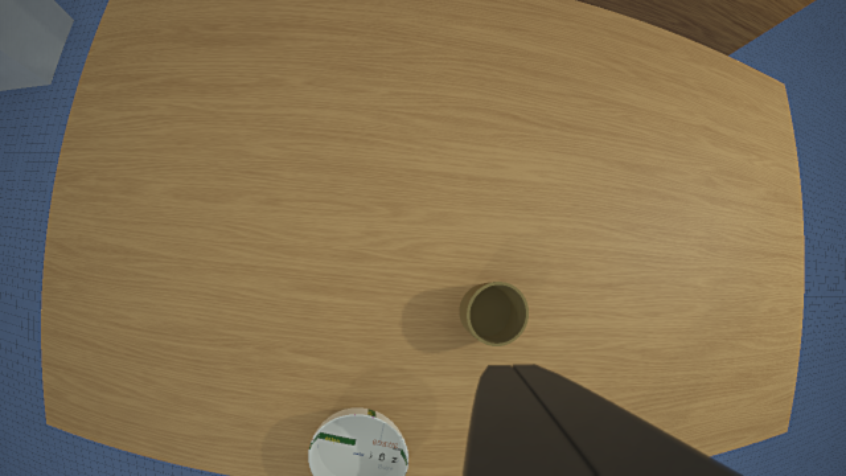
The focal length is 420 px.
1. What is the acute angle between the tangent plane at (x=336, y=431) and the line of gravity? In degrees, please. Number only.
90
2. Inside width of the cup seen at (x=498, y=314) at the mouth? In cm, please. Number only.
5.2
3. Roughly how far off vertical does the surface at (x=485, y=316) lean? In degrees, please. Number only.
90
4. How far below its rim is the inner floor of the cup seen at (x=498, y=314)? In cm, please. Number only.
3.8
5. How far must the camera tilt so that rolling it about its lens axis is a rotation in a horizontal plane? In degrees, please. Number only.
9
